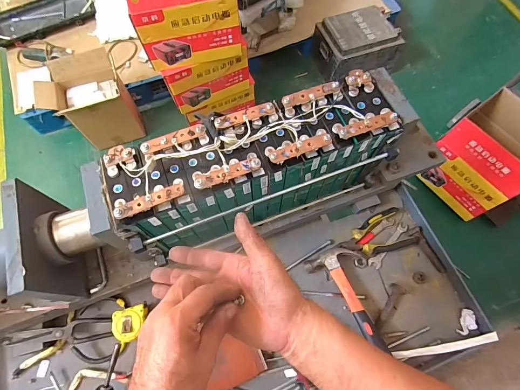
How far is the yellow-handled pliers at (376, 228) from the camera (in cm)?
74.0
